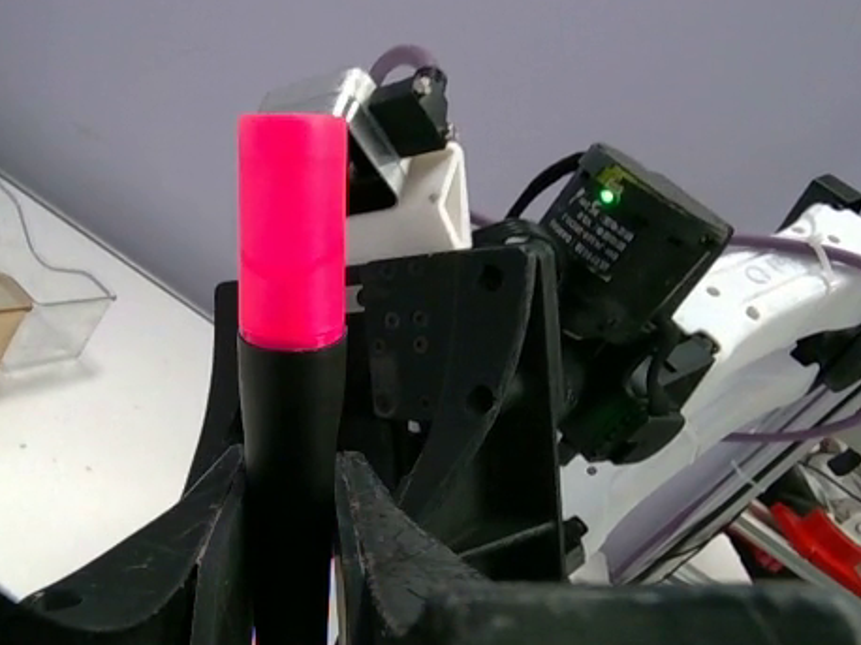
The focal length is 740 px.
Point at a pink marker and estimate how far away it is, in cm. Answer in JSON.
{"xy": [290, 220], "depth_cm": 10.3}
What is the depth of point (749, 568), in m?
1.355
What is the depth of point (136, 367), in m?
0.626
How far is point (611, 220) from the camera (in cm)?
25.2
